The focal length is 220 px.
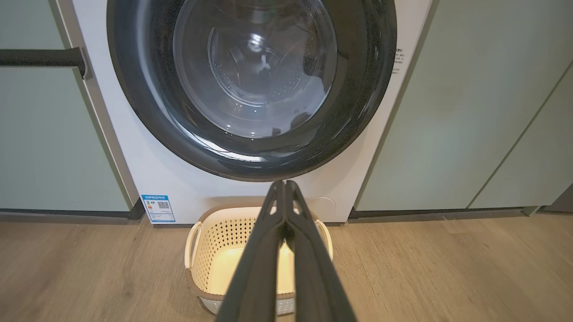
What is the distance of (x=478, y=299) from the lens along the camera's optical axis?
1.788ft

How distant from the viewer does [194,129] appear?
1.481 ft

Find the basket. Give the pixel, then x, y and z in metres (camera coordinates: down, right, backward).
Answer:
(195,250), at (0.205, -0.195, -0.469)

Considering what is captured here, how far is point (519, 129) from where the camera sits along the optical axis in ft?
1.796

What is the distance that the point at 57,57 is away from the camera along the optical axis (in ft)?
1.191

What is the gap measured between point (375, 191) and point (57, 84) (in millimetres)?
755

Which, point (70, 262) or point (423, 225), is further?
point (423, 225)

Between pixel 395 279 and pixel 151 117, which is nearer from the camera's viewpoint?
pixel 151 117

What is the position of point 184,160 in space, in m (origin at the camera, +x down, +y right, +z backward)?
(0.011, -0.219, -0.474)

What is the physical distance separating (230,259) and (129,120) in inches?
16.34

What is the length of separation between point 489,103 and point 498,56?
111 mm

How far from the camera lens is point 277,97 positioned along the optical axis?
17.78 inches

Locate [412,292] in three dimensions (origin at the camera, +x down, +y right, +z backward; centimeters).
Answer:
(35.4, 32.4, -55.0)

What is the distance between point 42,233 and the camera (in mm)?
622

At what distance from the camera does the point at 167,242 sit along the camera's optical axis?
623 millimetres

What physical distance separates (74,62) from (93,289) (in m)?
0.521

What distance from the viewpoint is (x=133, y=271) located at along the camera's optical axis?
1.802 feet
